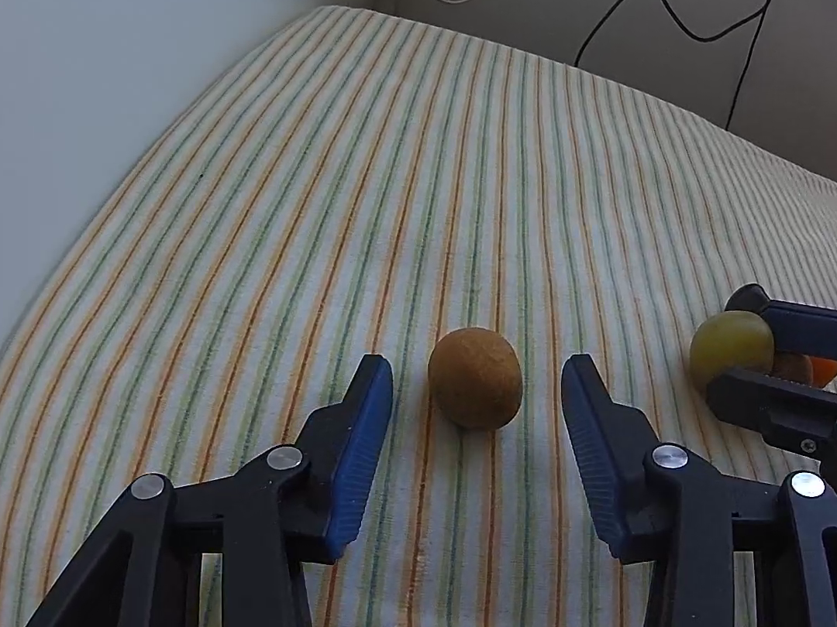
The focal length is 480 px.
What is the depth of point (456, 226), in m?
0.175
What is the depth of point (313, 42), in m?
0.243
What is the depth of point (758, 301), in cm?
16.9
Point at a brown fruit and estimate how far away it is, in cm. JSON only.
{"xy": [471, 371], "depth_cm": 11.4}
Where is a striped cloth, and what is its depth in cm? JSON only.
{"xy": [380, 182], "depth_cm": 18.1}
